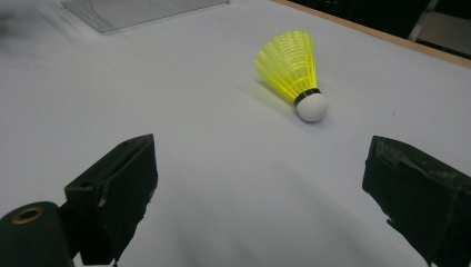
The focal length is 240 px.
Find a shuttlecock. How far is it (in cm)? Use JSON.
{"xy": [284, 63], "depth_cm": 22.7}
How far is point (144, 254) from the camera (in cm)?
13.6
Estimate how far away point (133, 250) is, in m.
0.137
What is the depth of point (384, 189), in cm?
7.9
